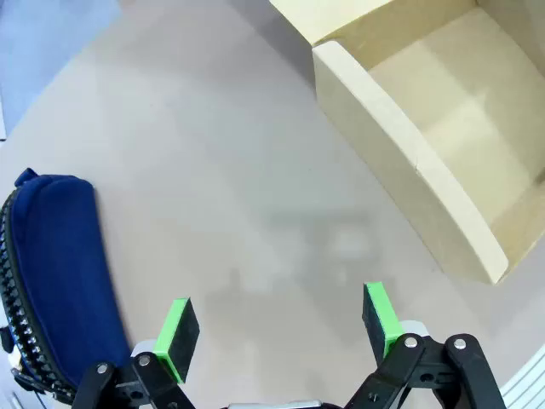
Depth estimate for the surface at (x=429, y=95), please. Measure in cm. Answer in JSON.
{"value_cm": 24.3}
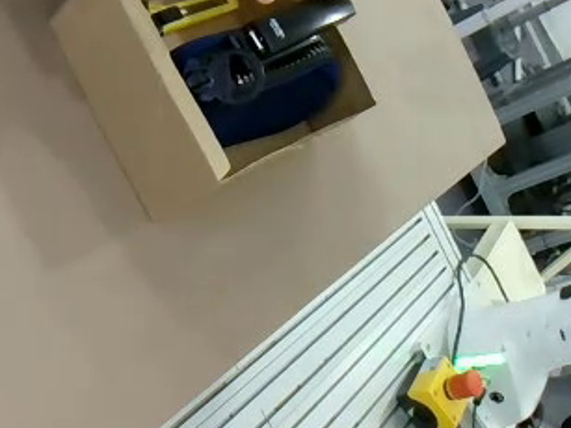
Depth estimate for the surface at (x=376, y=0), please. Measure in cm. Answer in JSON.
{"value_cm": 88.6}
